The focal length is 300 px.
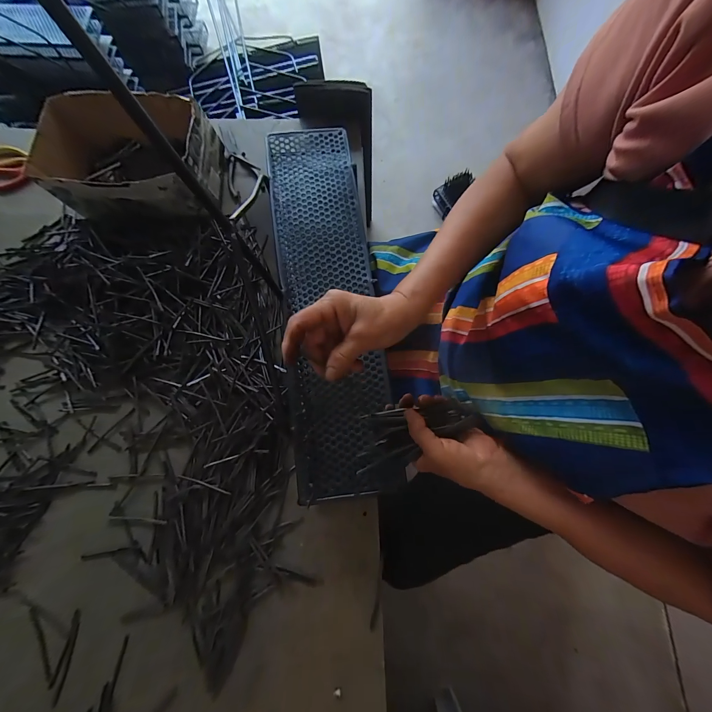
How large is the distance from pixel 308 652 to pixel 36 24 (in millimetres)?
1958

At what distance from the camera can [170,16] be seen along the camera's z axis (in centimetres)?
128.6

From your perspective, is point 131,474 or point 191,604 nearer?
point 191,604

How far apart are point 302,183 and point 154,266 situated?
0.978 feet

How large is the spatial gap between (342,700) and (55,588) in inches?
17.93

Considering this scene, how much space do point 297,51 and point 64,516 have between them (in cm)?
174.7

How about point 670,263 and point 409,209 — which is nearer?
point 670,263

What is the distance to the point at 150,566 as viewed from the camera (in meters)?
0.455

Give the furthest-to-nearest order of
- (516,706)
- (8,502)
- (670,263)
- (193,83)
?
(193,83) > (516,706) > (8,502) > (670,263)

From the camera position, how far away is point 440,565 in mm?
469

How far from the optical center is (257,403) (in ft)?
1.567

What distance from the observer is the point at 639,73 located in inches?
6.88

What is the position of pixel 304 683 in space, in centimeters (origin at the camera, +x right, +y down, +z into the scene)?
(-7.1, 45.0, 41.2)

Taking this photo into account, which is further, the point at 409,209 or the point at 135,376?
the point at 409,209

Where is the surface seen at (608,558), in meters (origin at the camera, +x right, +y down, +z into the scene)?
(0.236, 0.189, 0.280)

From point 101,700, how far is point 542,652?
1.100 m

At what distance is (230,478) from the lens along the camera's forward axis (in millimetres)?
474

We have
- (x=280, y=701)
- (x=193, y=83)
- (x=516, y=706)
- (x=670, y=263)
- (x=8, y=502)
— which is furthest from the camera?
(x=193, y=83)

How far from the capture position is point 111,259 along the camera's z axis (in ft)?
1.720

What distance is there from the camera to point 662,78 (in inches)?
6.39

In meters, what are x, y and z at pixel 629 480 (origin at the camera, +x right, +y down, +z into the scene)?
(0.193, 0.088, 0.211)

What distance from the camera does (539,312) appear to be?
0.724 ft

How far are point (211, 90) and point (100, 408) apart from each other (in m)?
1.426
